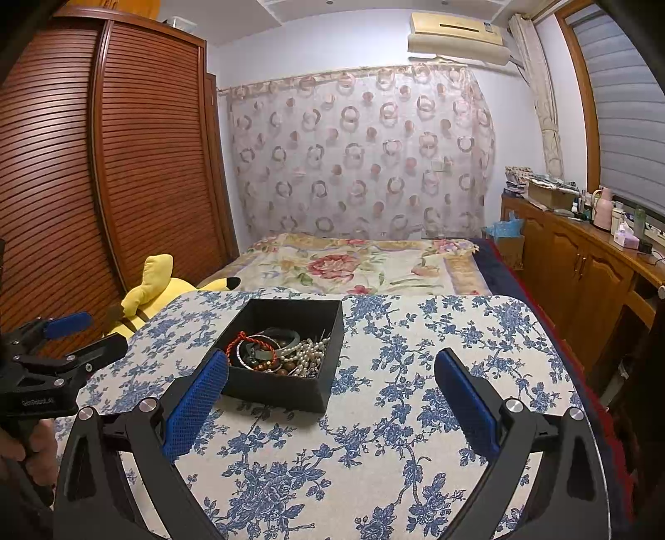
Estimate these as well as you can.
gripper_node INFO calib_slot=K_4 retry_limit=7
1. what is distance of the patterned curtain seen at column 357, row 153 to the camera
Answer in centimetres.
193 cm
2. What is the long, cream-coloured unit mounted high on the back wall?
It is an air conditioner.
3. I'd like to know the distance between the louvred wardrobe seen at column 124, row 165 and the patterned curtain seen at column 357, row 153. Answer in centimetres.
172 cm
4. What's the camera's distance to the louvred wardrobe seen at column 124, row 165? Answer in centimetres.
67 cm
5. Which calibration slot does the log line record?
The log line records calibration slot K_4.
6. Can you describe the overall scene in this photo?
It shows a bedroom seen from behind robotic grippers, with a dark open box of beaded jewellery resting on a blue-and-white floral cloth. A bed with floral bedding lies beyond it, in front of a curtain with a ring pattern. Wooden cabinets run along the right side and a large slatted wooden wardrobe stands on the left.
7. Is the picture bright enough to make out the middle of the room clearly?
Yes, the middle of the room is well lit and easy to make out.
